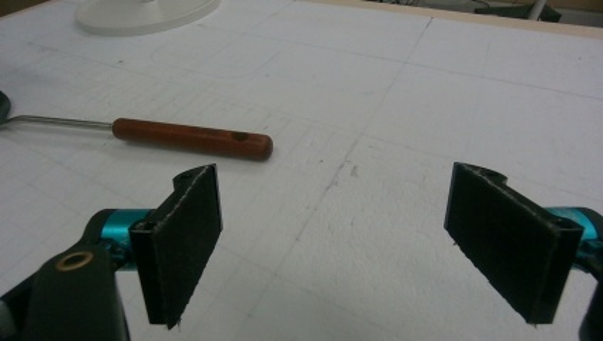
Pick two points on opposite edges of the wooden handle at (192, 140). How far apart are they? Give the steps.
Real span ≈ 1.8 cm
Opposite edges: (191, 150), (194, 126)
Apparent span = √((194 − 191)² + (150 − 126)²) = 24 px
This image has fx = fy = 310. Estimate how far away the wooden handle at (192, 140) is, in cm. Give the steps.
Distance = focal length × real span ÷ apparent span = 310 × 1.8 ÷ 24 = 23.2 cm
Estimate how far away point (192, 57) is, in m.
0.348
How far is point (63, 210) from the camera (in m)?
0.203
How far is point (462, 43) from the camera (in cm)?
33.6
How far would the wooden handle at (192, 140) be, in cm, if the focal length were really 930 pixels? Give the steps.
Distance = focal length × real span ÷ apparent span = 930 × 1.8 ÷ 24 = 69.8 cm
